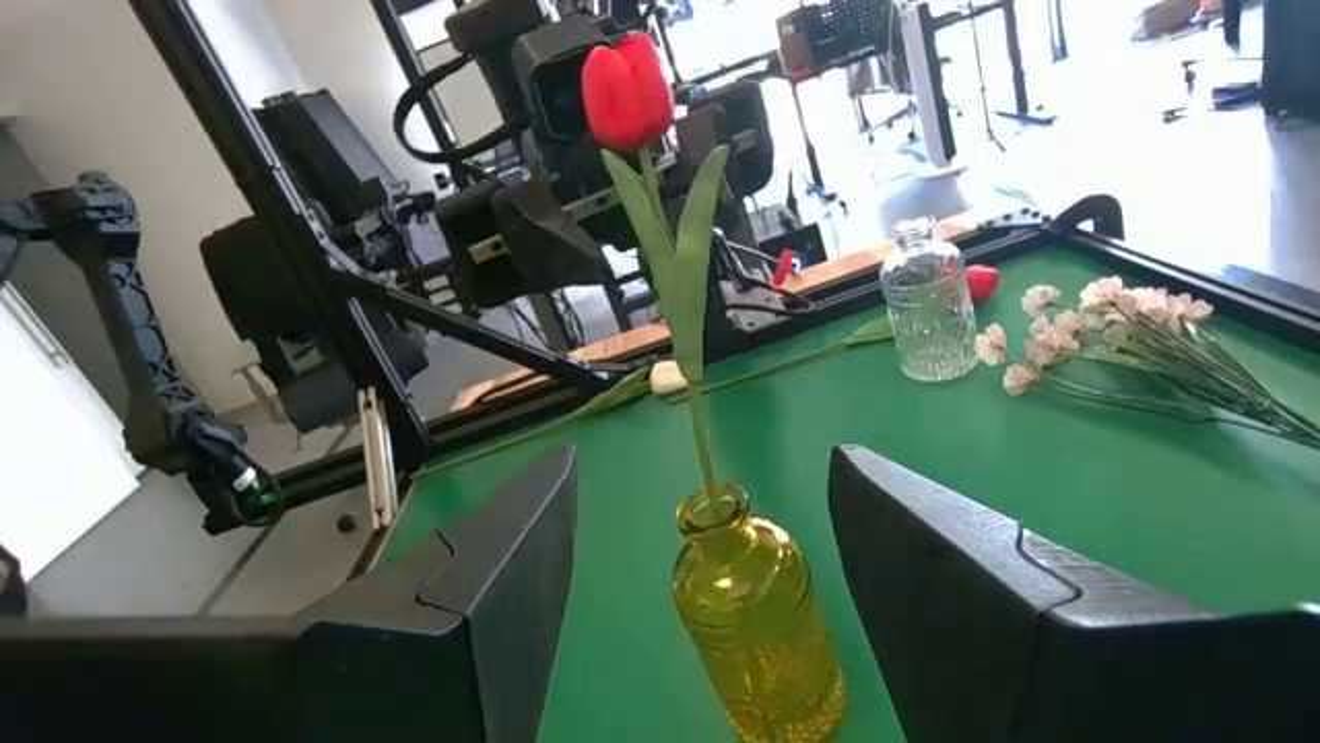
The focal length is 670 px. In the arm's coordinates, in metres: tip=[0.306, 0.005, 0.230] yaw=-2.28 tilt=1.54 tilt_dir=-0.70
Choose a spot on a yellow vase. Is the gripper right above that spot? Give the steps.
Yellow vase: pixel (757, 607)
Spot straight below the gripper: below the picture
Offset right in the picture ≈ -0.018 m
Offset up in the picture ≈ 0.130 m
Picture right, in the arm's axes = (cos(yaw), sin(yaw)) = (cos(-2.28), sin(-2.28)) = (-0.651, -0.759)
Picture up, in the arm's axes = (-sin(yaw), cos(yaw)) = (0.759, -0.651)
Move = offset right × picture right + offset up × picture up = -0.018 × (-0.651, -0.759) + 0.130 × (0.759, -0.651) = (0.110, -0.071) m
Target = tip + move = (0.306, 0.005) + (0.110, -0.071) = (0.416, -0.066) m
Distance to move = √(0.110² + (-0.071)²) = 0.131 m
Lined up (within 0.02 m)? 0.131 ≥ 0.02, so no
